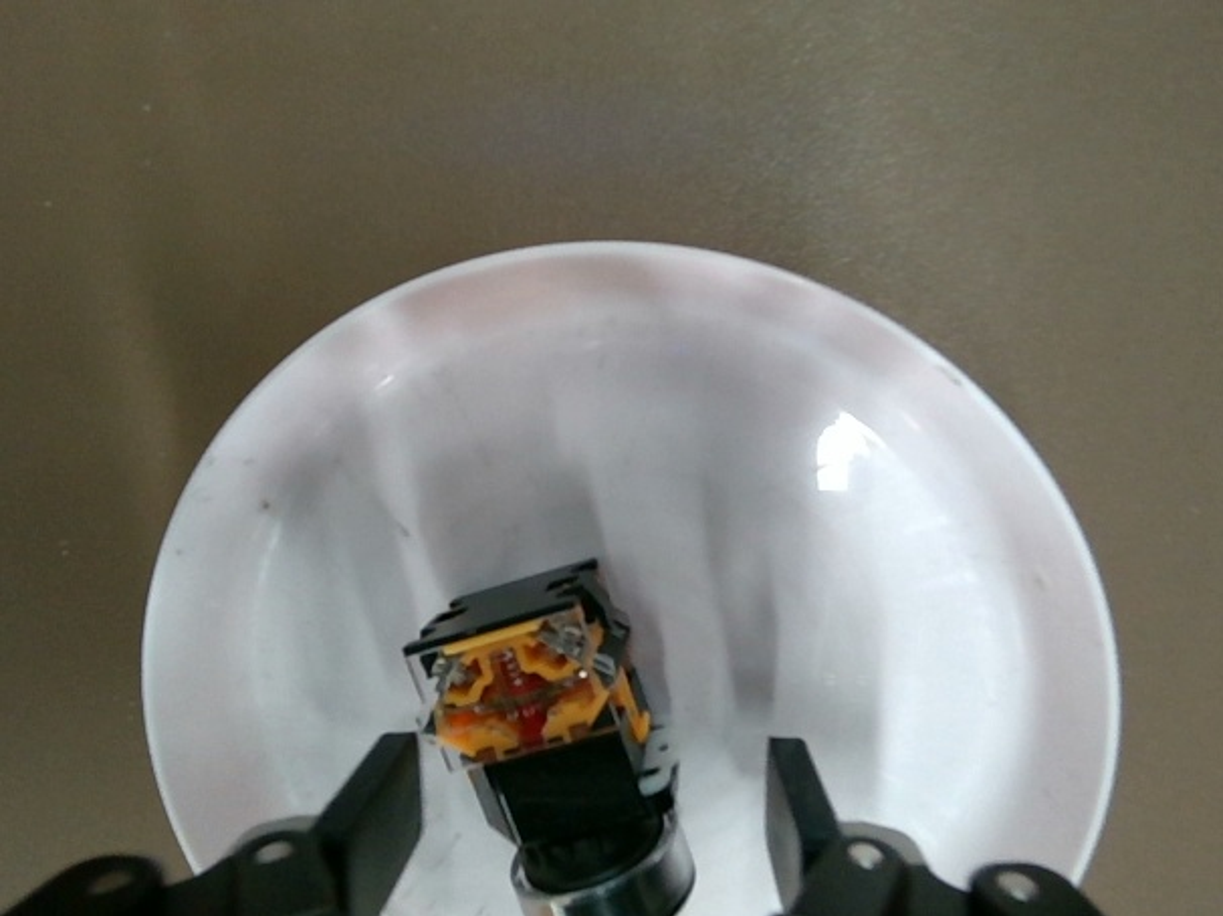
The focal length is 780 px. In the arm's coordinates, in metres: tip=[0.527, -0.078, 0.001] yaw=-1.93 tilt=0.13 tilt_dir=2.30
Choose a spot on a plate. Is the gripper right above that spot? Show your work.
Plate: at (844, 555)
Where the gripper would land: (599, 771)
Offset right in the picture ≈ 0.049 m
Offset up in the picture ≈ 0.047 m
Picture right, in the arm's axes = (cos(yaw), sin(yaw)) = (cos(-1.93), sin(-1.93)) = (-0.352, -0.936)
Picture up, in the arm's axes = (-sin(yaw), cos(yaw)) = (0.936, -0.352)
Move = offset right * picture right + offset up * picture up = 0.049 * (-0.352, -0.936) + 0.047 * (0.936, -0.352) = (0.027, -0.062) m
New position = tip + move = (0.527, -0.078) + (0.027, -0.062) = (0.554, -0.140) m
Length of the move = sqrt(0.027^2 + (-0.062)^2) = 0.068 m
Lined up (within 0.02 m)? 0.068 >= 0.02, so no
